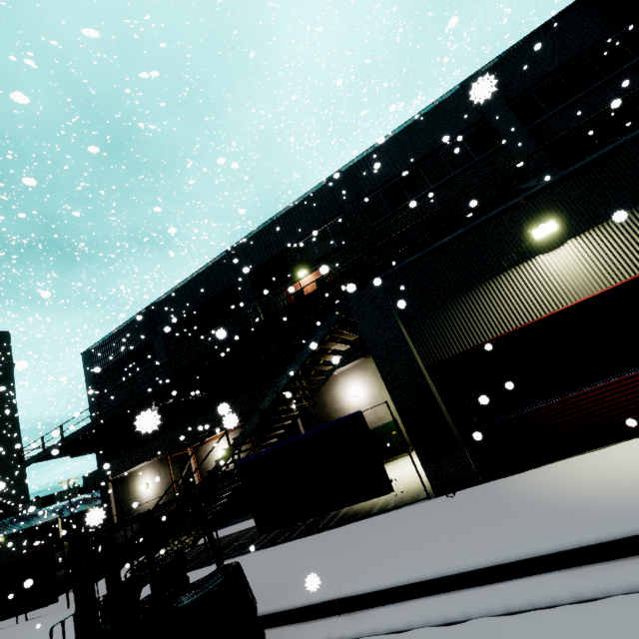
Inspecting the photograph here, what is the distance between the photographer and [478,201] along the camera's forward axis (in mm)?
12016

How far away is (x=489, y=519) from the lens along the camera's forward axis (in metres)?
4.61

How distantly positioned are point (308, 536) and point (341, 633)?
4.59 metres

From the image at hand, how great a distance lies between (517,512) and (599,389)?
3.29m

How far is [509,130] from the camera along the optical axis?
48.5 feet

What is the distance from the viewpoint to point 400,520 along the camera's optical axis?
6.04 m

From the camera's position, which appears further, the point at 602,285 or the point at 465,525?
the point at 602,285

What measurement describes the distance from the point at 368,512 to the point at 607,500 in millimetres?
5287

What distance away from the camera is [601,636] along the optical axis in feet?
8.38

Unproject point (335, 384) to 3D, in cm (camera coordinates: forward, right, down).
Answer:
(1675, 86, 343)

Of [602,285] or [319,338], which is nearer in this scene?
[602,285]

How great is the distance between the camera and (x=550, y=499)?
4500 millimetres

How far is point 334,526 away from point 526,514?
475 centimetres

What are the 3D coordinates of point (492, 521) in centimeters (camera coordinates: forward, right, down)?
(453, 245, 286)

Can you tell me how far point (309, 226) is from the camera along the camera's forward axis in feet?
62.1

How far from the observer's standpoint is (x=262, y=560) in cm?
706

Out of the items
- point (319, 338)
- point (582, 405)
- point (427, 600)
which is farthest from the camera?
point (319, 338)

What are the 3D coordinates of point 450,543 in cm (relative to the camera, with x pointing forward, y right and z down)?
(439, 180, 308)

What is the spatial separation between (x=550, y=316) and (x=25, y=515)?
71565 millimetres

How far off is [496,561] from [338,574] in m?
2.43

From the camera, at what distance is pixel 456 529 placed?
187 inches

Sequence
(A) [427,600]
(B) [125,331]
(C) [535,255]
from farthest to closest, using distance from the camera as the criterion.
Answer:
(B) [125,331]
(C) [535,255]
(A) [427,600]

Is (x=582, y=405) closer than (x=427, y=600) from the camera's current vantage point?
No
